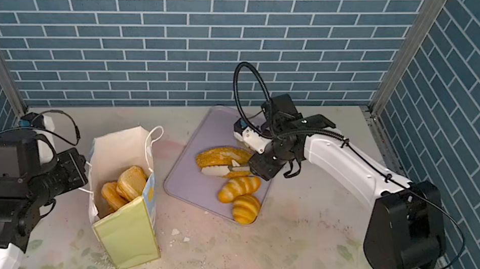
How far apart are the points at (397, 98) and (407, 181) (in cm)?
75.9
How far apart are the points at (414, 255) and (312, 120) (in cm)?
27.5
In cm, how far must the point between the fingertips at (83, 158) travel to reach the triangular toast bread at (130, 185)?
13.4
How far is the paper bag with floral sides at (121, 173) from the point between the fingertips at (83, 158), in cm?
13.2
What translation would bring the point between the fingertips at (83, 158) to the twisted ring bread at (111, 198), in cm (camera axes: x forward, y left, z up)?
9.6, -3.7, -9.5
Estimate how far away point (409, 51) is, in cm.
109.7
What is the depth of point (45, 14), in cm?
102.9
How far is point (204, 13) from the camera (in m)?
1.02
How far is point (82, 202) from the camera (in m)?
0.71
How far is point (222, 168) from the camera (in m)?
1.00
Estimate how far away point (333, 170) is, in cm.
62.2
